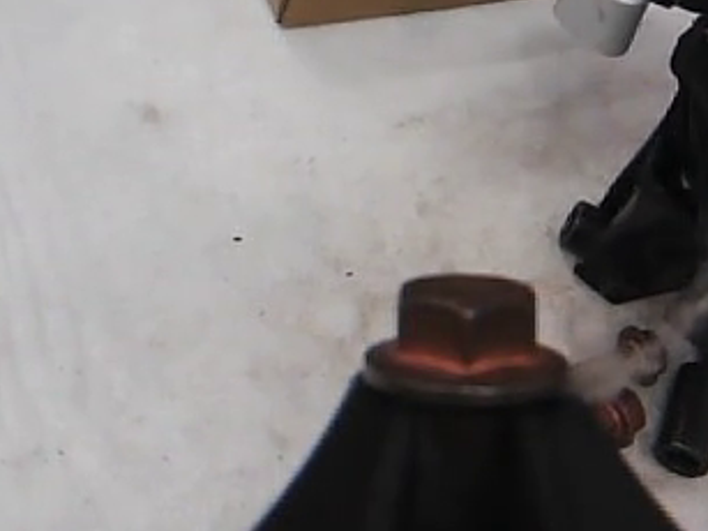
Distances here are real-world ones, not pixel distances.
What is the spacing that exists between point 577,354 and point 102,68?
0.189 metres

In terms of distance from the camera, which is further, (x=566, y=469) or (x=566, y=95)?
(x=566, y=95)

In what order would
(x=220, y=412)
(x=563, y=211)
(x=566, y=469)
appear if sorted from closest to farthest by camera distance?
(x=566, y=469), (x=220, y=412), (x=563, y=211)

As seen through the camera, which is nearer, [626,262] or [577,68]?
[626,262]

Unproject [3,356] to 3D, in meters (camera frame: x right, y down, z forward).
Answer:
(-0.099, 0.025, 0.337)

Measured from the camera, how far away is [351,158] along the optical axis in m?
0.400

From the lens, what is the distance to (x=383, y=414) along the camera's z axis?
106mm

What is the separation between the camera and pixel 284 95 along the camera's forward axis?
40.6 cm

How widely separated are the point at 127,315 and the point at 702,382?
0.186 metres

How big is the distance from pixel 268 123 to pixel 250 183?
0.026 meters

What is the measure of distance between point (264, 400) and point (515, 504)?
0.812 feet

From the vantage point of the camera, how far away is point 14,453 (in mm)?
326

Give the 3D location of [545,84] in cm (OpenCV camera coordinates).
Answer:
(7.6, -7.1, 44.2)

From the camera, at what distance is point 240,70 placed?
1.332 feet

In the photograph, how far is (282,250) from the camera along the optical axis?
376 mm

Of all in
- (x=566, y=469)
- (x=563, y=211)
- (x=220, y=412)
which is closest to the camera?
(x=566, y=469)

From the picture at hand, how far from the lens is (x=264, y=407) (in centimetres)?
35.0

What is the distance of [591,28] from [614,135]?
5.05 inches

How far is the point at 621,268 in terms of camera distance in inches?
15.14

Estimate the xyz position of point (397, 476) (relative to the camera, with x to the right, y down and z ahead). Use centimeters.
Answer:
(0.4, 1.7, 9.6)

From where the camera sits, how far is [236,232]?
1.230ft

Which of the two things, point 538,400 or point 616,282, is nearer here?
point 538,400
